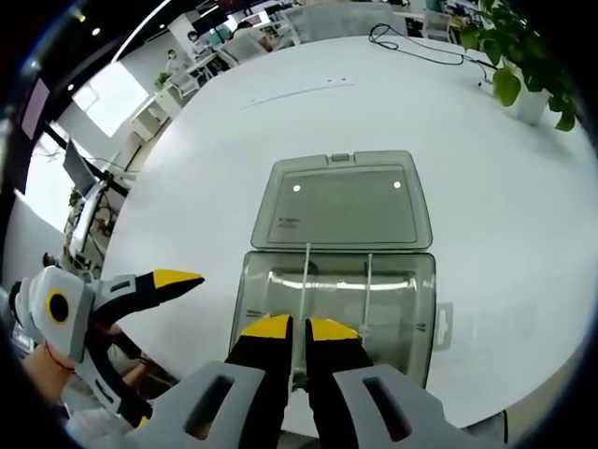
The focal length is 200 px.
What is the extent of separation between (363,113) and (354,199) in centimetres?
18.7

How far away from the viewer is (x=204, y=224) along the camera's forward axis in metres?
0.276

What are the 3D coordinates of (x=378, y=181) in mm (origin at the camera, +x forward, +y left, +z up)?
(189, -82, 49)

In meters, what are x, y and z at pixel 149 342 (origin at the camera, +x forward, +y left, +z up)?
(0.221, 0.257, -0.194)

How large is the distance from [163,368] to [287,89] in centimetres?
61.2

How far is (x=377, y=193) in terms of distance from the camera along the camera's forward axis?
0.184 meters

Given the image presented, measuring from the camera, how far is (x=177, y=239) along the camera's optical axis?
28.5cm

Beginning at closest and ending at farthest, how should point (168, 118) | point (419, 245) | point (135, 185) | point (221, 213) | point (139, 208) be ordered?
point (419, 245) < point (221, 213) < point (139, 208) < point (135, 185) < point (168, 118)

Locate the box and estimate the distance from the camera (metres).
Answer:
(422, 309), 0.130 metres

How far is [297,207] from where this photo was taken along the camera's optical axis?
0.203 m

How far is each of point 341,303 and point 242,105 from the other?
0.498m

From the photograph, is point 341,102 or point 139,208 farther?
point 139,208

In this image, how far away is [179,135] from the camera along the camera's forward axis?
1.638ft

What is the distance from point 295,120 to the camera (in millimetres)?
315

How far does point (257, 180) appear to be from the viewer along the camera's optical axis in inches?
10.89

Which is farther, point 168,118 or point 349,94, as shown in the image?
point 168,118

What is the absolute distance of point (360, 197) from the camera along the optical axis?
18.8 centimetres

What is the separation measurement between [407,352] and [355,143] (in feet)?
0.844
